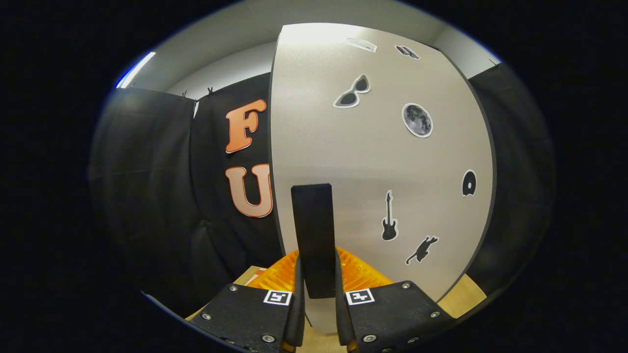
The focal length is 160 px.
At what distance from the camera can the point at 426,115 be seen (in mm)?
136

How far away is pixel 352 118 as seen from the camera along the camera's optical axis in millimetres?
143

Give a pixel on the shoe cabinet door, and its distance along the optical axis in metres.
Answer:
[353, 162], 0.145 metres

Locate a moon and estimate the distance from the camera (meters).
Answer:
[417, 119], 0.138 meters

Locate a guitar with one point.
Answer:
[388, 217]

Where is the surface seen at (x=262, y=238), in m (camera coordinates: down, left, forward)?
(0.315, 0.279, 0.717)

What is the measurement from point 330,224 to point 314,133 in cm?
9.5

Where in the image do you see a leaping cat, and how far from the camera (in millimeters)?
[422,249], 148 millimeters

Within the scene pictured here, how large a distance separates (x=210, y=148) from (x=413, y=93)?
0.93 meters

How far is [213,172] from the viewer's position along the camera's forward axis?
0.73 meters

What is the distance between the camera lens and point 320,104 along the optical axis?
143mm

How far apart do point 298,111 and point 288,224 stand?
0.422 ft

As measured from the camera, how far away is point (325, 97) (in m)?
0.14

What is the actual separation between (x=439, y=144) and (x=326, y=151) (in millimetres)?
129

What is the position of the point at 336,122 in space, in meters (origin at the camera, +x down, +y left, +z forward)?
(-0.066, -0.017, 0.144)

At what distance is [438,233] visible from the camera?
0.477 ft

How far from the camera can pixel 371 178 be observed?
5.73 inches

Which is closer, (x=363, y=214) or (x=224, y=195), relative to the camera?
(x=363, y=214)

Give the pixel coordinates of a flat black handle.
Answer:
(312,230)

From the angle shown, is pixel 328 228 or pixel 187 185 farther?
pixel 187 185

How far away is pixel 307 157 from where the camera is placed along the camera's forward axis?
0.15m
